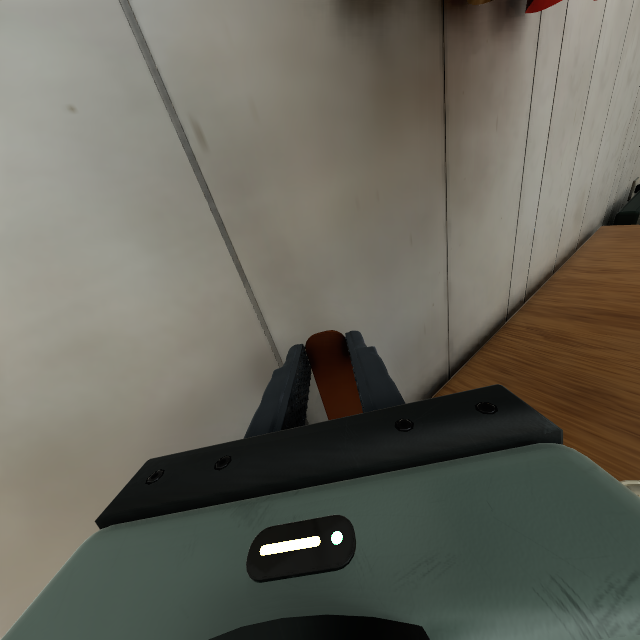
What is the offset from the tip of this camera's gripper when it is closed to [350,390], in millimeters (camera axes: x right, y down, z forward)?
(19, 33, 12)

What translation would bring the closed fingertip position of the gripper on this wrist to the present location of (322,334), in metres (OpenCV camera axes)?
(-0.004, -0.014, -0.006)

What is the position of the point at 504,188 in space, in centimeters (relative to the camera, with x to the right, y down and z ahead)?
(31.9, -22.7, 41.8)

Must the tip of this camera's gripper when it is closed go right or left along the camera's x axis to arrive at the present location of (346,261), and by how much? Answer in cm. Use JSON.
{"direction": "right", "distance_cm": 2.3}

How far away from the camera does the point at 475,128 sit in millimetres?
330

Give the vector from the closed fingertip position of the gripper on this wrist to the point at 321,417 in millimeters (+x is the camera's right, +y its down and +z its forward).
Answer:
(-4, 96, 116)

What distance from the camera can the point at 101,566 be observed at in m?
0.047

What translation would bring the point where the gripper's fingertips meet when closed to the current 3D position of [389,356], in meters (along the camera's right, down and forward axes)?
(0.094, 0.028, 0.165)

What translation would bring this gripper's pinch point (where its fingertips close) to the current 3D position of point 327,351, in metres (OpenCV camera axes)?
(0.000, -0.001, -0.001)

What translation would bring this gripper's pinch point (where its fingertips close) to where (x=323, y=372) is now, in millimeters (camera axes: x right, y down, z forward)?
(-3, 17, 5)

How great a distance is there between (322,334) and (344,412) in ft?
0.246

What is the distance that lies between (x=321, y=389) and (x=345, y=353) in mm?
38

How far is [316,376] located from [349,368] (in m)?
0.027

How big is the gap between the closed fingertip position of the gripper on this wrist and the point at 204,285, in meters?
0.108

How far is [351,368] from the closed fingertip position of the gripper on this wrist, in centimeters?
2.3

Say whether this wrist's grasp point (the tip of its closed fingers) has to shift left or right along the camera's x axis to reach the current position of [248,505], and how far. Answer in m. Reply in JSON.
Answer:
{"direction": "left", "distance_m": 0.021}

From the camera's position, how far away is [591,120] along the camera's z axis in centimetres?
57.6

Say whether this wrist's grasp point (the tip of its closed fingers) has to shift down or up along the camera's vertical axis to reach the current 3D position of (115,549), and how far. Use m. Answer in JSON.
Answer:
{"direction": "down", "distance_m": 0.023}

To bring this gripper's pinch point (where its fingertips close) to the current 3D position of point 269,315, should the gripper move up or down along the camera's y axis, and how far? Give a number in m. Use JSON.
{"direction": "up", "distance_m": 0.029}

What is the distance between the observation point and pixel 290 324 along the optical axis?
0.240 metres
